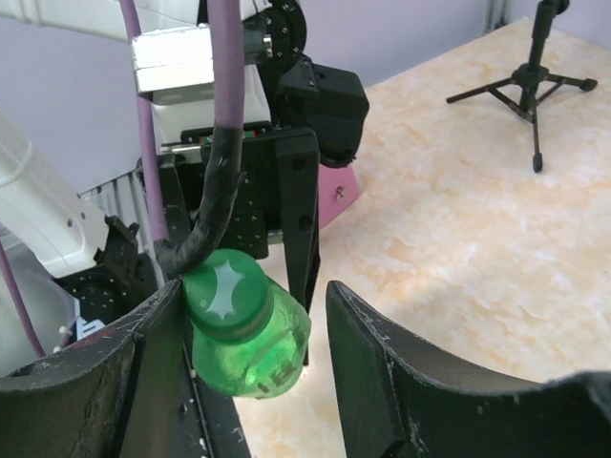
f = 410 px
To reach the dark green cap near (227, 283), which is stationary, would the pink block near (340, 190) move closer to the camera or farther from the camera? closer
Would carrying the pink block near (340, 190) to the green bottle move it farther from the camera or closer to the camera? closer
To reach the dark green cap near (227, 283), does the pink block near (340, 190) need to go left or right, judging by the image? left
